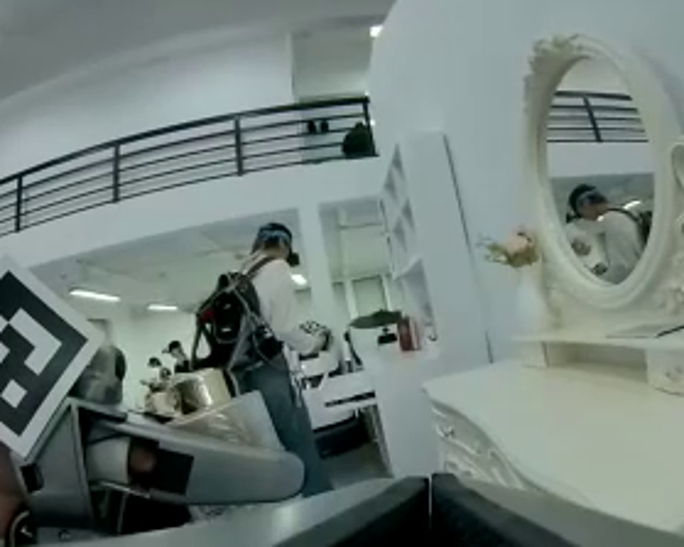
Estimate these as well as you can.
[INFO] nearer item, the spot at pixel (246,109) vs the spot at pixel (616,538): the spot at pixel (616,538)
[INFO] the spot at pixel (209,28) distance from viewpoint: 419 cm
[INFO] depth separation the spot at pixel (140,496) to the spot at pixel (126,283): 500 cm
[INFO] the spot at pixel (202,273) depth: 507 cm
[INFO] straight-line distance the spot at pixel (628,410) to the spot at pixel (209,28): 538 cm
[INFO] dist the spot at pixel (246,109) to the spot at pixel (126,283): 291 cm
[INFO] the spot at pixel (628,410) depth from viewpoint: 43 cm
